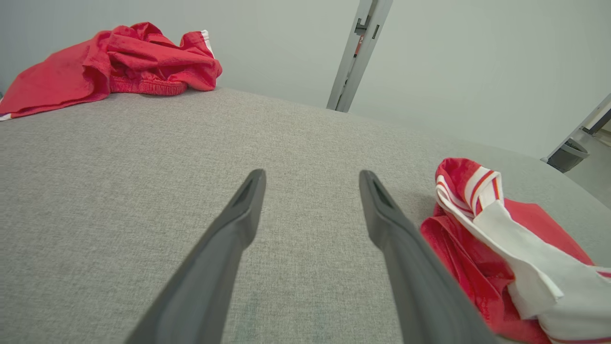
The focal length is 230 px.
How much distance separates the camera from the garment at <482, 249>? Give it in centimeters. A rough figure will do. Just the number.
20

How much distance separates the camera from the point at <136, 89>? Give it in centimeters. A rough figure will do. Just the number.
32

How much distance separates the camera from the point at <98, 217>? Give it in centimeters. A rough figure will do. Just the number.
17

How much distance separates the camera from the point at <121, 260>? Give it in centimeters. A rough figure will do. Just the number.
16

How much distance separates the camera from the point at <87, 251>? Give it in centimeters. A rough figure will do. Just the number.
15

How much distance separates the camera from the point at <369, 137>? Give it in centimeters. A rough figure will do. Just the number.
37

